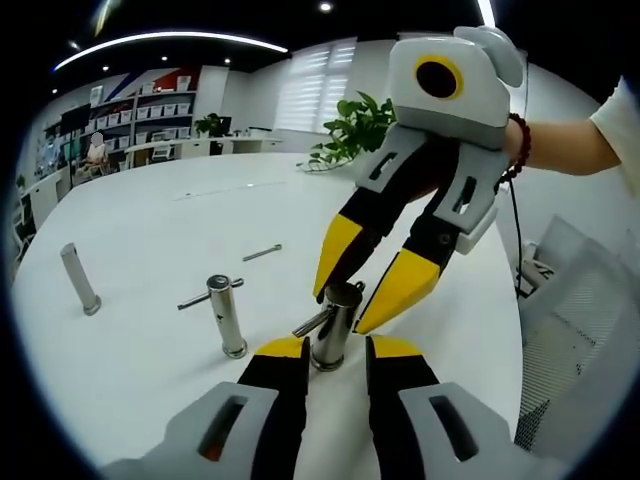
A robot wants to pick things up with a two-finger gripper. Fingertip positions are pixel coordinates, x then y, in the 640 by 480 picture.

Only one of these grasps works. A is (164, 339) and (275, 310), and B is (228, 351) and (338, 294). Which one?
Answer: A

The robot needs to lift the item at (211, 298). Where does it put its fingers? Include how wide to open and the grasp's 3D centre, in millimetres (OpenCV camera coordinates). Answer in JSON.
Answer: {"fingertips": [[160, 334], [276, 305]], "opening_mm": 80, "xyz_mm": [-69, 46, 106]}

